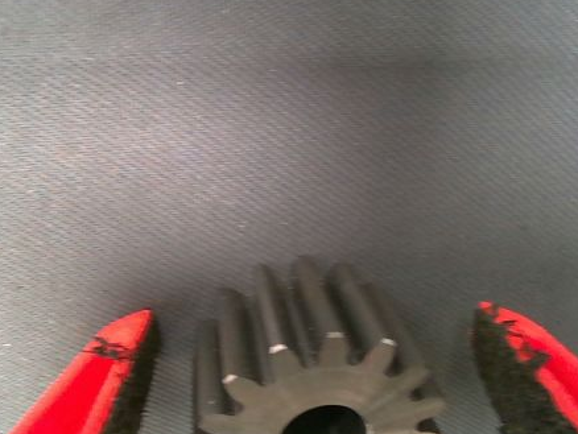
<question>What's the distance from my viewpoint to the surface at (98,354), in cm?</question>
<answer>approx. 7.8 cm</answer>
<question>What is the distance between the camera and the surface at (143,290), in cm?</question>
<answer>approx. 9.5 cm</answer>
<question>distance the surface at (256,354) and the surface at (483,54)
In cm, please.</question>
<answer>approx. 6.5 cm</answer>
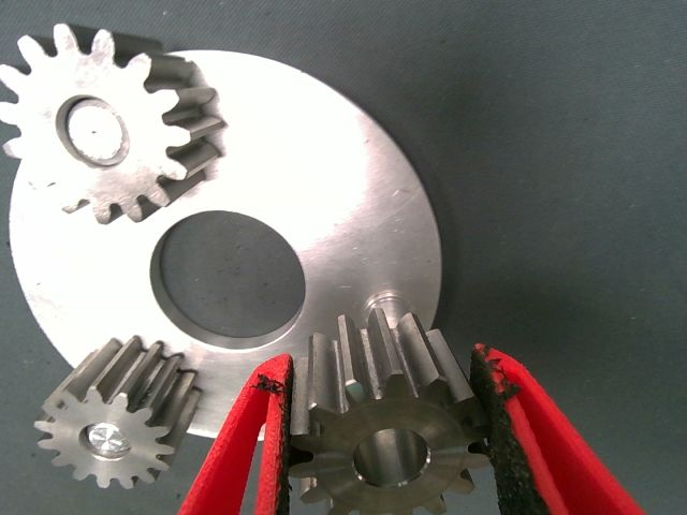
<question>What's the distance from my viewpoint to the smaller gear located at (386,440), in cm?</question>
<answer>approx. 8.8 cm</answer>
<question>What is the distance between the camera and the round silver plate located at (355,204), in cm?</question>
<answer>approx. 12.4 cm</answer>
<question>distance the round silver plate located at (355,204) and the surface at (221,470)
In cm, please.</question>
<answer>approx. 8.0 cm</answer>
